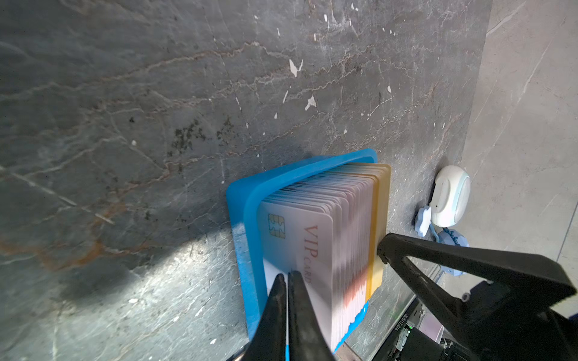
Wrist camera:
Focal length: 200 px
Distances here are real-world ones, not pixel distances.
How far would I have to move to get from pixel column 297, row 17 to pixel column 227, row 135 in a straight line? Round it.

About 8 centimeters, straight-line.

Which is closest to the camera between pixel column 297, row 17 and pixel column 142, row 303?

Looks like pixel column 142, row 303.

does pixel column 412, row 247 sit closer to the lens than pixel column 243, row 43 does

no

